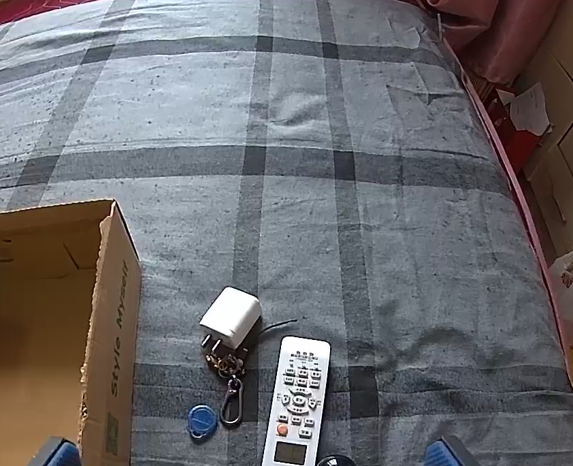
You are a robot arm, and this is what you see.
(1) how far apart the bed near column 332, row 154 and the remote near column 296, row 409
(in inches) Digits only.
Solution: 13.4
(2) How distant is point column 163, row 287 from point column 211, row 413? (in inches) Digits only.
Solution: 5.8
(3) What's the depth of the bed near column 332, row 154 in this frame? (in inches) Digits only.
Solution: 22.1
